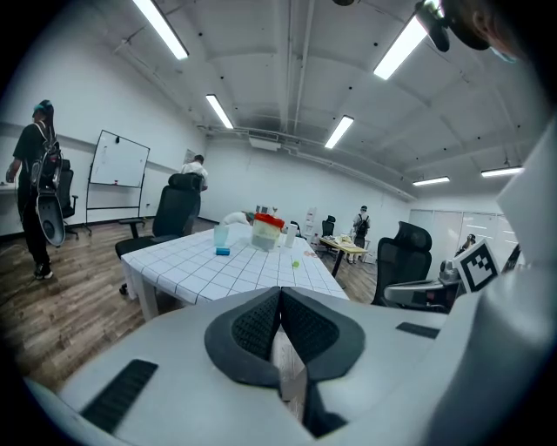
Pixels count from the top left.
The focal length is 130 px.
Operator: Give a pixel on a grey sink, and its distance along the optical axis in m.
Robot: No grey sink in view.
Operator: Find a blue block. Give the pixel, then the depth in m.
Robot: (224, 252), 0.6 m
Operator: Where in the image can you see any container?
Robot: (267, 233)
